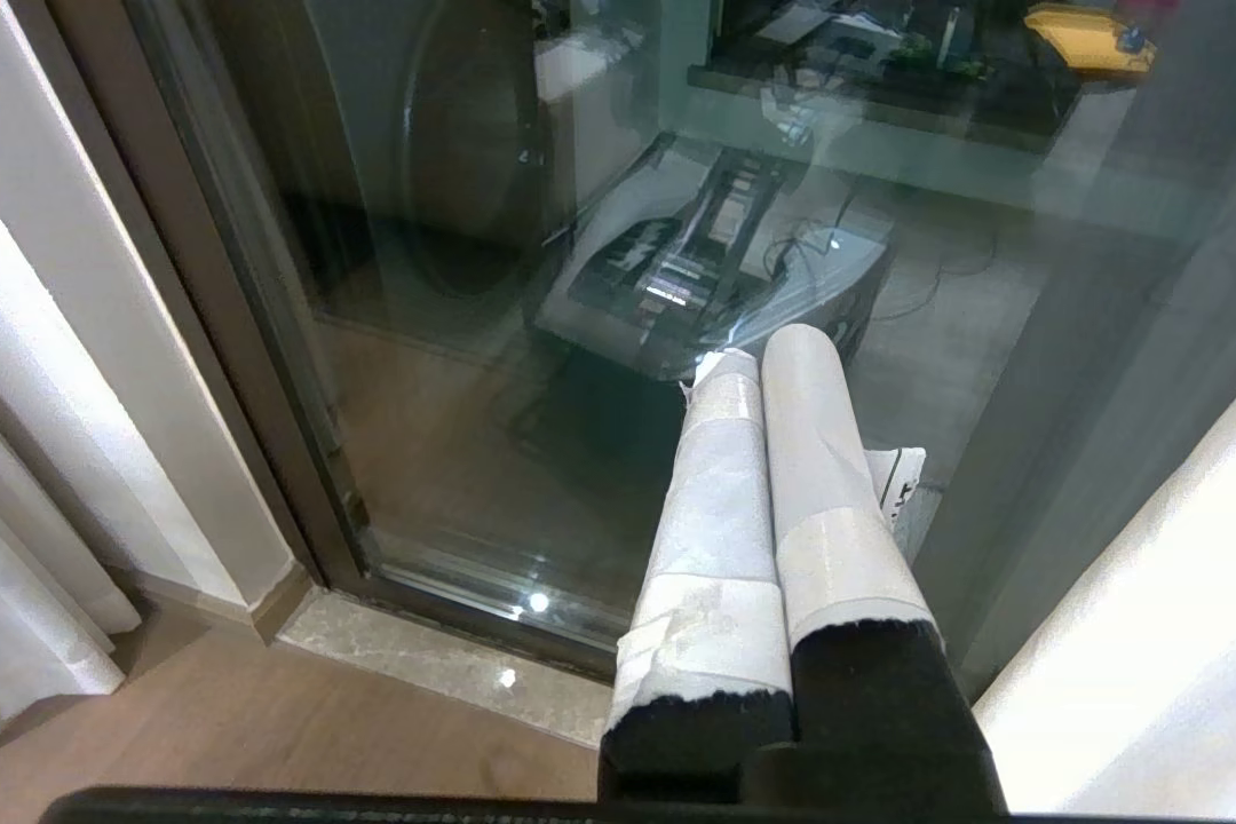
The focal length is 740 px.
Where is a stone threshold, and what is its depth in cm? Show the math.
Position in the image: (421, 658)
Opposite edges: (438, 691), (456, 636)
Size in pixels = √((456 − 438)² + (691 − 636)²) = 58 px
Actual size ≈ 7.3 cm
Distance from the camera = focal length × actual size / size in pixels = 740 × 7.3 / 58 = 93.1 cm
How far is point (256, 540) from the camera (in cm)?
94.4
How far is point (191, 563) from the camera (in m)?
0.93
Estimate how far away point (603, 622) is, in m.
0.94
